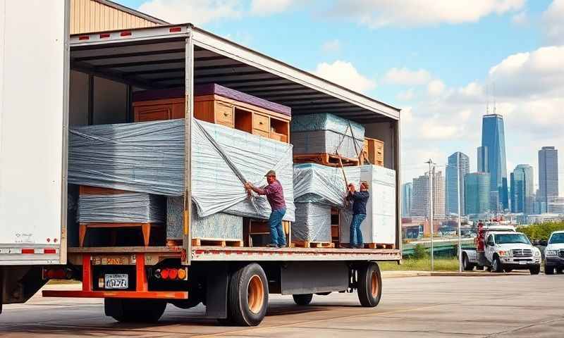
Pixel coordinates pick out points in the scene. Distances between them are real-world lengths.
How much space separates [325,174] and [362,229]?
6.44 feet

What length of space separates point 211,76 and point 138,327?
162 inches

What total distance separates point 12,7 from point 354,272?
10161 millimetres

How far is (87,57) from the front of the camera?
45.2 ft

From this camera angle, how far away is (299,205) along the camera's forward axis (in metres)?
16.3

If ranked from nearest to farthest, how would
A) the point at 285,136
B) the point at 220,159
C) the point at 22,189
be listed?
the point at 22,189, the point at 220,159, the point at 285,136

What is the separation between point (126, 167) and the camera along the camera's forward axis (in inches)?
508

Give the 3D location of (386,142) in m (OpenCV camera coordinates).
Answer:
(2.19, -0.55, 20.14)

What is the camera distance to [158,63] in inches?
565

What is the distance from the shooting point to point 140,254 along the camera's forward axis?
41.0 feet

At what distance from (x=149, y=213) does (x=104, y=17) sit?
56.5 feet

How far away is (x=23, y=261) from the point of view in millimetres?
10578

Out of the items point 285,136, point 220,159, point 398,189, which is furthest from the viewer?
point 398,189

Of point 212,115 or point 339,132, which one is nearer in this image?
point 212,115

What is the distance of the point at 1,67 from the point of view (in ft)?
34.0

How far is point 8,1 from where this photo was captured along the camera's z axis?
1044cm

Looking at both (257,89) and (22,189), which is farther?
(257,89)

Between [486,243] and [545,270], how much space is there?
2675 mm

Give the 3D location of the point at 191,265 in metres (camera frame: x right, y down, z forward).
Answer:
(-1.27, 1.36, 13.51)

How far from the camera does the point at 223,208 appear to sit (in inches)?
519

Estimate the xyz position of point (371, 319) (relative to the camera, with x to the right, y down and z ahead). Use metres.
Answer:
(1.45, 2.44, 15.59)

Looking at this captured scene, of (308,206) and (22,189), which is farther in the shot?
(308,206)

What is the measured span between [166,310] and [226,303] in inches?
225
